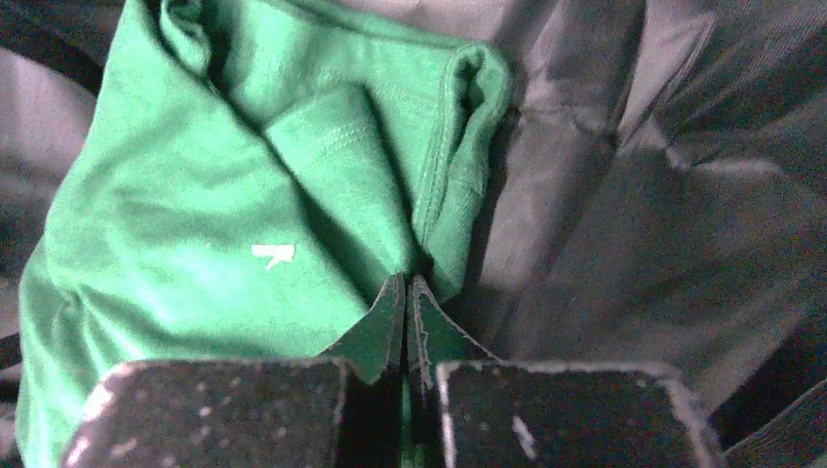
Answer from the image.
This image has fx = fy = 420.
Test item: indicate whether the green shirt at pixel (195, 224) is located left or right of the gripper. Left, judging by the image.
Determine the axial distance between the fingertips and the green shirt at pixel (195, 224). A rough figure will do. 0.03 m.
